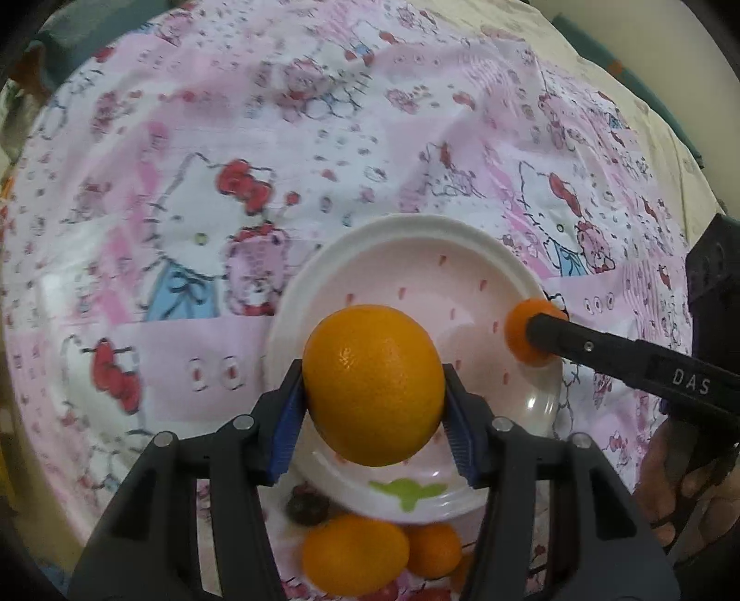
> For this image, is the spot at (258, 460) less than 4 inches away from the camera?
yes
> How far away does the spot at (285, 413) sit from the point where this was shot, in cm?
roughly 7.9 centimetres
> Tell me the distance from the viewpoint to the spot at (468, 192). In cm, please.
roughly 23.4 centimetres
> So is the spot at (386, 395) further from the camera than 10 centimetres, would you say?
no
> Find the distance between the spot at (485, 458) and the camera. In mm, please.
roughly 63 millimetres
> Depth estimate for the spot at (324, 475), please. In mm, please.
roughly 132 millimetres
